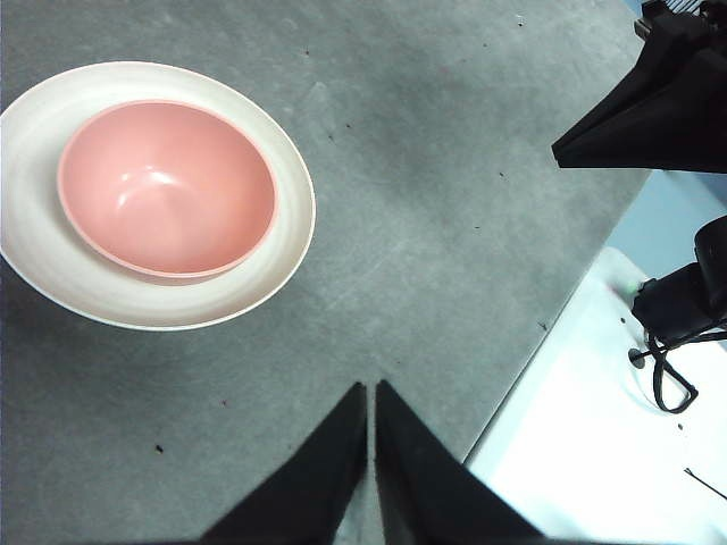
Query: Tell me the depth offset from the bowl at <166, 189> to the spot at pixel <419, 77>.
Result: ~0.18 m.
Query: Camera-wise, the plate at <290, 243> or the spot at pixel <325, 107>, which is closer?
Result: The plate at <290, 243>.
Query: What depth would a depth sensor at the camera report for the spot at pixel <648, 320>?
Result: ~0.51 m.
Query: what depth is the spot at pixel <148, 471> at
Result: ~0.29 m.
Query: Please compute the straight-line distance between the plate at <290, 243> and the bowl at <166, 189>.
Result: ~0.10 m.
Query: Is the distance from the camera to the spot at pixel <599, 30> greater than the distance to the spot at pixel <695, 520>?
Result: Yes.
